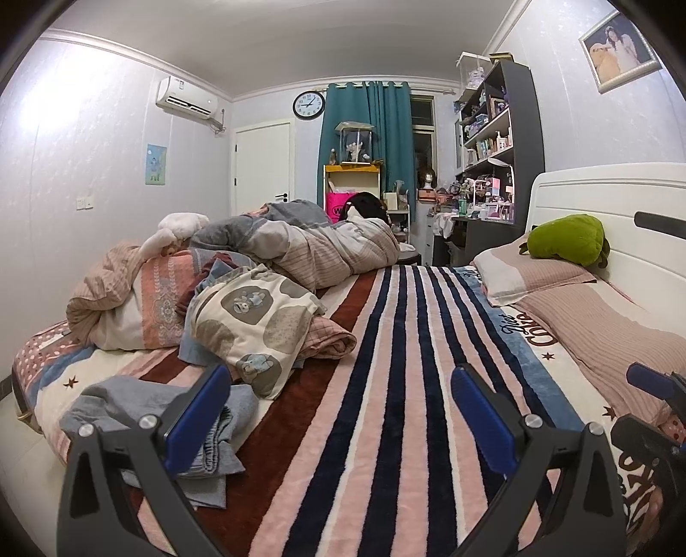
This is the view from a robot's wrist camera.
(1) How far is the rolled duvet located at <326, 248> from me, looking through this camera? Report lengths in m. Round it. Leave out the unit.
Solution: 0.93
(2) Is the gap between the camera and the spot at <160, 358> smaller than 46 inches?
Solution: yep
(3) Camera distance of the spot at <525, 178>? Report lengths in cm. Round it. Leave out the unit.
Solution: 126
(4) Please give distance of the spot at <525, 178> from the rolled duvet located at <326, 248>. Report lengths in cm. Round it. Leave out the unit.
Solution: 138
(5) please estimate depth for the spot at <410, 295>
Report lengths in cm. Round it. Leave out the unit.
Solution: 94
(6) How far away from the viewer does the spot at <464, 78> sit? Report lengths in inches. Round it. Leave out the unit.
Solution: 70
